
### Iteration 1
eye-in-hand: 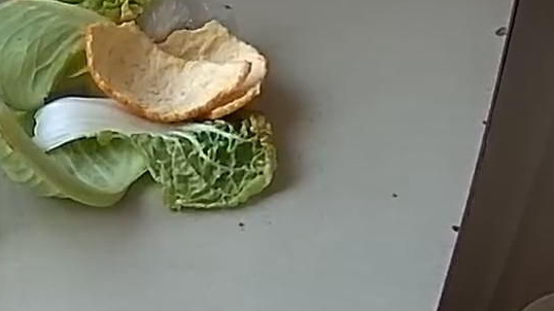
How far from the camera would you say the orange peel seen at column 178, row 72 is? 41.7 cm.

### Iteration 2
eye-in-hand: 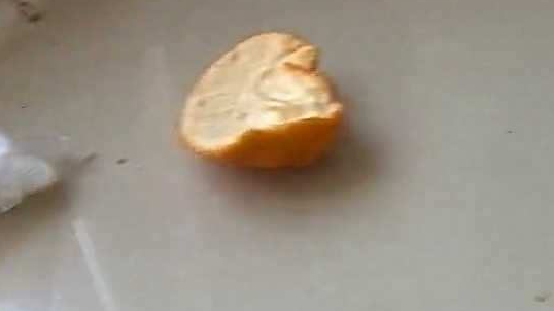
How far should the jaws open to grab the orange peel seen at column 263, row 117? 6.2 cm.
